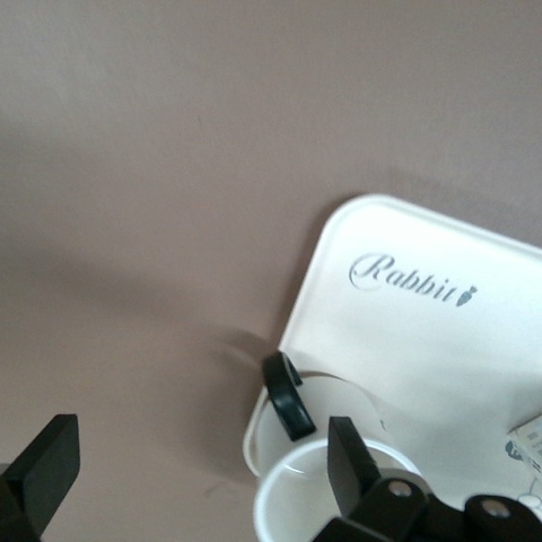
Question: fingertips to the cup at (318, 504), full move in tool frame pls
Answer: Right 0.060 m, down 0.073 m, forward 0.074 m.

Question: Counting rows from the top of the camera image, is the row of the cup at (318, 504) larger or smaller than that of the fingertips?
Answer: Larger.

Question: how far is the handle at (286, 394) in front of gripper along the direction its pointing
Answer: 0.069 m.

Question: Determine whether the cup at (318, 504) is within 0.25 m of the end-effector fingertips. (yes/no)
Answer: Yes.

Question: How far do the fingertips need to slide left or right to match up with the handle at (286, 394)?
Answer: Right 0.040 m.

